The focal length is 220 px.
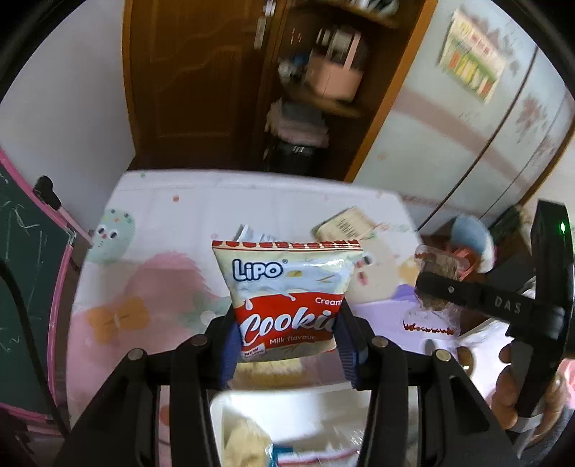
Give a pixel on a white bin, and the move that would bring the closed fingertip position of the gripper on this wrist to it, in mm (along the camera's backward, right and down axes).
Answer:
(298, 420), offset (-79, 16, 186)

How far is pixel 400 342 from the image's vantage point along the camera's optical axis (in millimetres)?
295

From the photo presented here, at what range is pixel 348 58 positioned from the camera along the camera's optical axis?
0.590 meters

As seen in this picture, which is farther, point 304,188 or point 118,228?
point 304,188

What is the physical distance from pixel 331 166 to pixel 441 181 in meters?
0.663

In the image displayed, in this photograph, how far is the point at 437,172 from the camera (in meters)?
0.930

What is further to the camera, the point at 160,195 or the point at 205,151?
the point at 205,151

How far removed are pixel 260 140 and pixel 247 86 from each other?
1.310 ft

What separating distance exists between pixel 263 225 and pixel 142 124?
139.9 cm

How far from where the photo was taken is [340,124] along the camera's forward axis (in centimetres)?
89.5

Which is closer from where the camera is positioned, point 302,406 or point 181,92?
point 302,406

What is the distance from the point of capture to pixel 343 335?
0.291 ft

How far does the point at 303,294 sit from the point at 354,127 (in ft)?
2.941

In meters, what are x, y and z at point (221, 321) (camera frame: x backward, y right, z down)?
(-0.092, -0.029, 0.035)

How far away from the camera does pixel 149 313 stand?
24.8 centimetres

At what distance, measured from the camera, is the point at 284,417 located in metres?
0.210

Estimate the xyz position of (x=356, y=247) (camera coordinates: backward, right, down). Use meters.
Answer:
(-0.099, 0.032, 0.002)

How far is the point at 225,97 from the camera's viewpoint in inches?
42.60
